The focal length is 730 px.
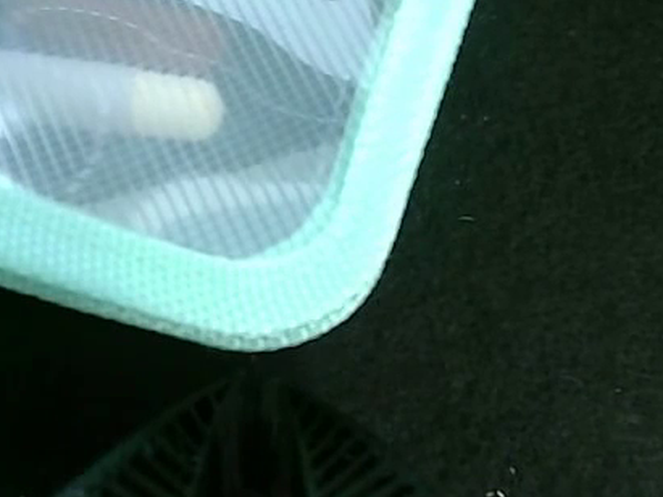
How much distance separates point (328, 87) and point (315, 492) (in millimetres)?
72

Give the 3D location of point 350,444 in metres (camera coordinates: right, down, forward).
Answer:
(0.003, 0.030, 0.111)

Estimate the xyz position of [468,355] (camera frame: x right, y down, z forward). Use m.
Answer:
(0.026, 0.021, 0.141)

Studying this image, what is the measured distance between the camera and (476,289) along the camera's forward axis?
0.472 feet

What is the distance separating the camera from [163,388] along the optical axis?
137mm

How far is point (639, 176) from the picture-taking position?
14.9 centimetres

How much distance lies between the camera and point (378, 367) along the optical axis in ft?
0.46

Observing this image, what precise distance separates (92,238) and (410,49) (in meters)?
0.06

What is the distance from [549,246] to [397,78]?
52 mm

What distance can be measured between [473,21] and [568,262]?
52 millimetres

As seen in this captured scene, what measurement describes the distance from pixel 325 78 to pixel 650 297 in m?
0.07

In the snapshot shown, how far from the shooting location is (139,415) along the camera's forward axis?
0.448ft

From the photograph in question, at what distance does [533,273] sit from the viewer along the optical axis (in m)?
0.14

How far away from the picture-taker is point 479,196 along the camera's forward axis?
14.7cm

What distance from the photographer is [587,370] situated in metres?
0.14

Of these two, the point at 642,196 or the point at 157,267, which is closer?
the point at 157,267

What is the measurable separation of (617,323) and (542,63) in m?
0.05

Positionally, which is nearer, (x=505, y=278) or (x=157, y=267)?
(x=157, y=267)

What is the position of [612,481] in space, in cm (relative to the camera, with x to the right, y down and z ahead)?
(5.2, 4.3, 13.9)

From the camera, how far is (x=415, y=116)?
113mm
